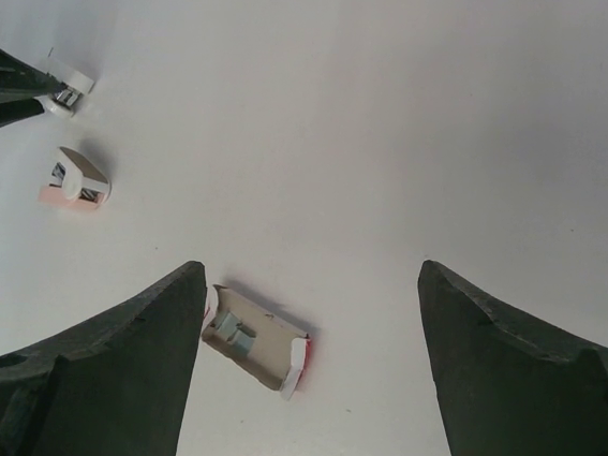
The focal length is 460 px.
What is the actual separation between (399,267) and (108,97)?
0.314 m

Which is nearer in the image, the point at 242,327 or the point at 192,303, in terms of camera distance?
the point at 192,303

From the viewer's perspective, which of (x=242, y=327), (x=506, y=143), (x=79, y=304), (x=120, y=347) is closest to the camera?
(x=120, y=347)

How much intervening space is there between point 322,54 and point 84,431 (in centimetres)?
29.1

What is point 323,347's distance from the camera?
0.270 m

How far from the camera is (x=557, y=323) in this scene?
216 millimetres

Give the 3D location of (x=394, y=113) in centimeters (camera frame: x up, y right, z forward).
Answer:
(7.1, 5.5, 28.0)

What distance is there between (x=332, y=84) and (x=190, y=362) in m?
0.226

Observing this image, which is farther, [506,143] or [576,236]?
[506,143]

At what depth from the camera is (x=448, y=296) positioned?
117mm

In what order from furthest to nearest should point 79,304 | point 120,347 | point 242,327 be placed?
point 79,304, point 242,327, point 120,347

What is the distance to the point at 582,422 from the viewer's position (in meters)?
0.059

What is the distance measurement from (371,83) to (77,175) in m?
0.242

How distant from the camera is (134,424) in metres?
0.092

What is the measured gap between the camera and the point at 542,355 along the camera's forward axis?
75 mm

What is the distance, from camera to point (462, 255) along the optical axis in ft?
0.799

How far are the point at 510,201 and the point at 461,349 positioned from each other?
15.5 centimetres

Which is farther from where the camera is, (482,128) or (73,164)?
(73,164)

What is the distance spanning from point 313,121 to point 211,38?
13.4 centimetres

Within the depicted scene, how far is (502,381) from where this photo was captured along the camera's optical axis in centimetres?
8.5

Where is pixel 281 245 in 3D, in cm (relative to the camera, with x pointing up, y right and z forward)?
(-1.1, -1.4, 29.8)

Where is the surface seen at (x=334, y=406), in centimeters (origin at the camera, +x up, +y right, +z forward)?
(-9.9, 1.7, 25.9)

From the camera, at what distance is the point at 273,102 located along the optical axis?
32.7 centimetres
